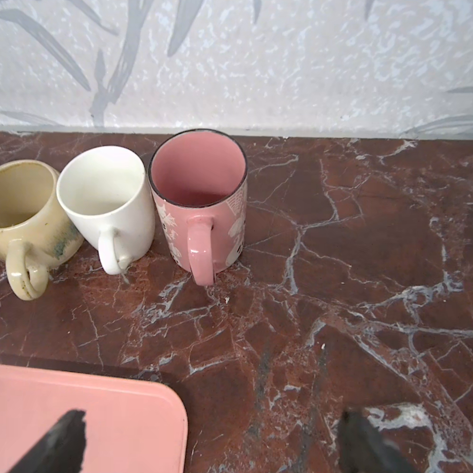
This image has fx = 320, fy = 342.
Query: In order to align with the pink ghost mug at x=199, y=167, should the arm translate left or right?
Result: left
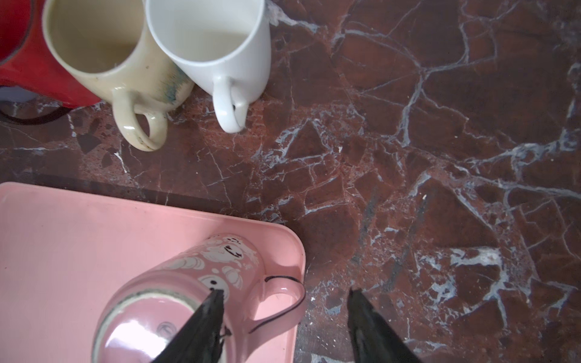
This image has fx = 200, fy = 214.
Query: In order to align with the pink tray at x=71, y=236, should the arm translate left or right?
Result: left
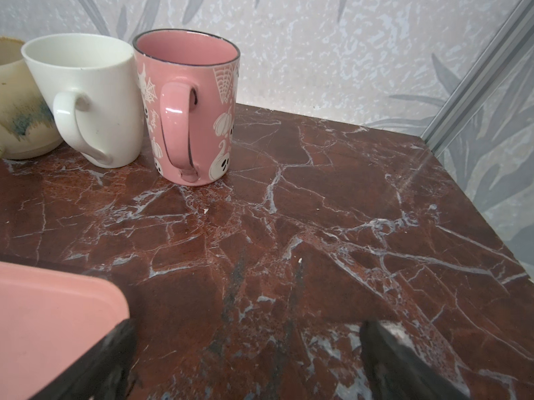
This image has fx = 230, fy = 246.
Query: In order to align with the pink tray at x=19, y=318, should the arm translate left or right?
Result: left
